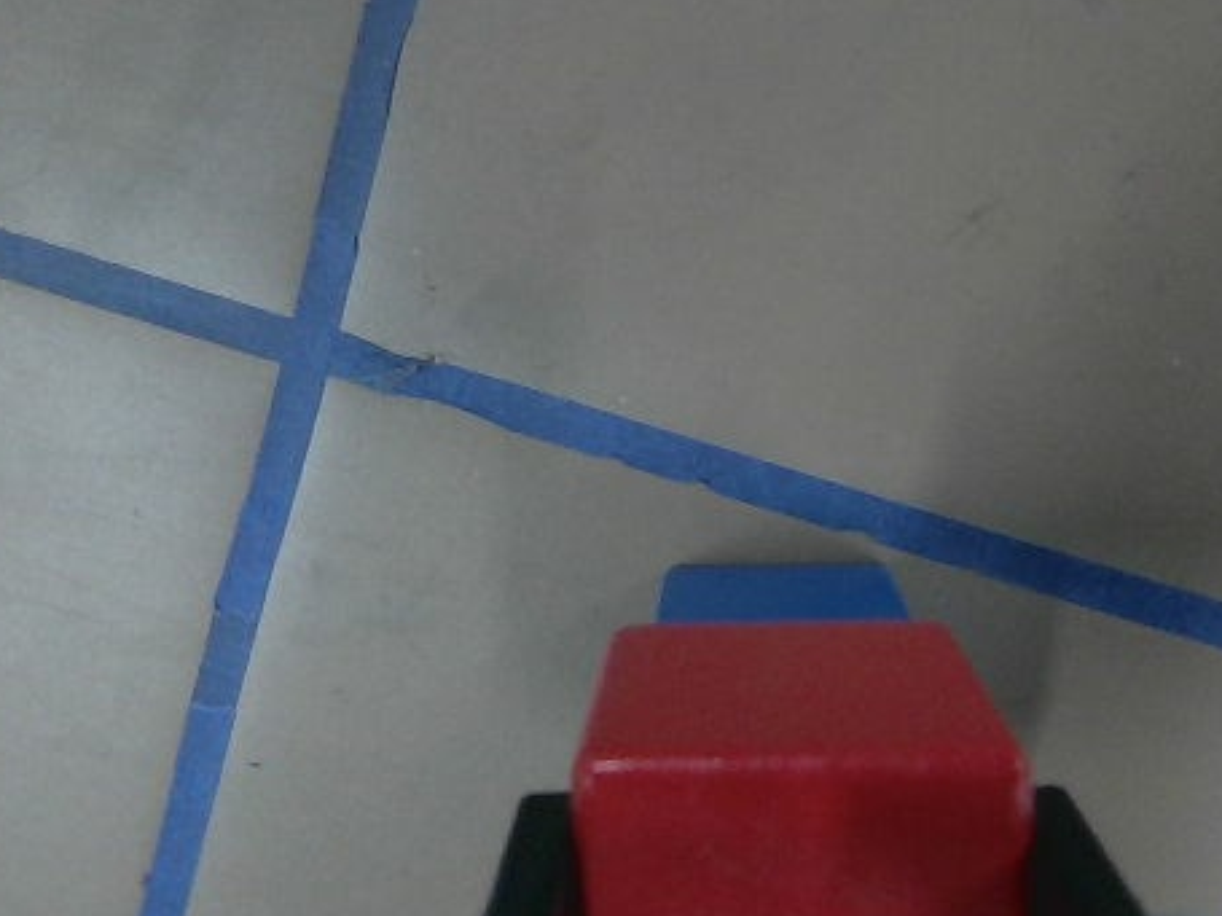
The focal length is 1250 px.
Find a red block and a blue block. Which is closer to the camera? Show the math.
Red block: pixel (801, 826), depth ≈ 13.8 cm
Blue block: pixel (777, 594), depth ≈ 24.8 cm
Compare the depths: 13.8 < 24.8
Answer: red block
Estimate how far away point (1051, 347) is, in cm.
25.8
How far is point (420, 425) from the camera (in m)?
0.264
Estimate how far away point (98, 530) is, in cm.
27.0
